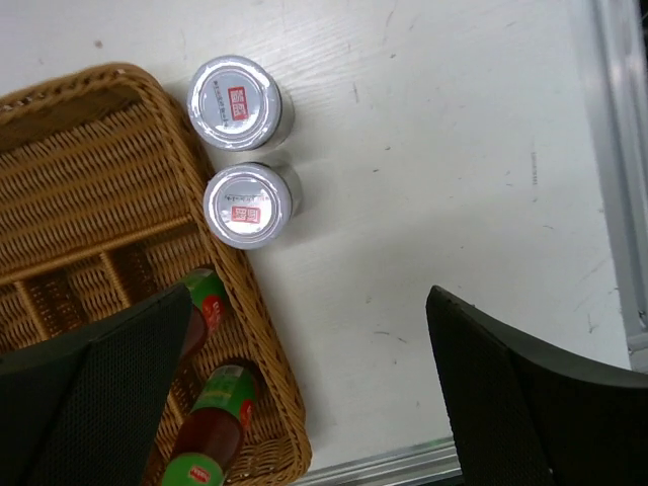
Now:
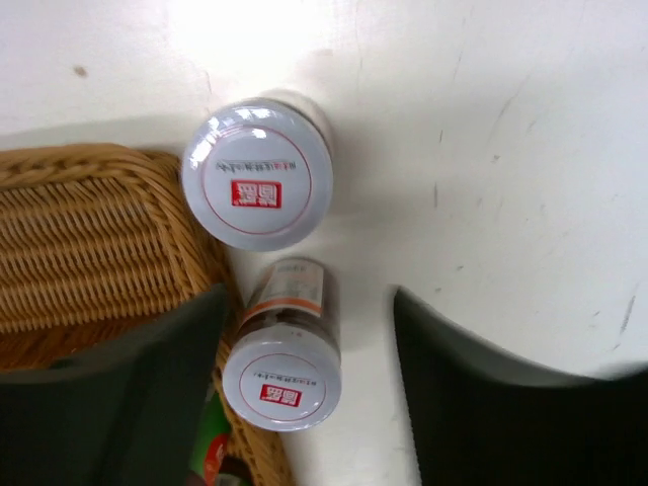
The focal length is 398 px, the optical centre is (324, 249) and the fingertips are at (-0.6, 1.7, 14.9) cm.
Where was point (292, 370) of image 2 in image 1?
[250, 189]
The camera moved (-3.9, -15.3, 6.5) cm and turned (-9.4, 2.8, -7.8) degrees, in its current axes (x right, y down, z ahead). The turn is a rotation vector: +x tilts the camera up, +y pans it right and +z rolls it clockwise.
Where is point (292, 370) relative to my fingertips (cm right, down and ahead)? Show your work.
In image 1: (250, 189)
Lens distortion: small
Corrected for the turn = (250, 189) rotated by (9.4, -2.8, 7.8) degrees = (240, 108)
Parallax in y = 108 - 370 = -262 px
Pixels from centre = 108 - 249 = -141 px
Depth = (focal length × move down - pixels from centre × move ahead) / parallax = (398 × (-15.3) - (-141) × 6.5) / (-262) = (-6089.4 - (-916.5)) / (-262) = -5172.9 / (-262) = 19.7 cm
Right of the camera = (x - centre x) × depth / focal length = (292 - 324) × 19.7 / 398 = -1.6 cm
Down from the camera = (y - centre y) × depth / focal length = (370 - 249) × 19.7 / 398 = 6.0 cm
From the fingertips = (right, down, depth) - fingertips = (-1.6, 6.0, 19.7) - (-0.6, 1.7, 14.9) = (-1.0, 4.3, 4.8) cm
Between the fingers? no
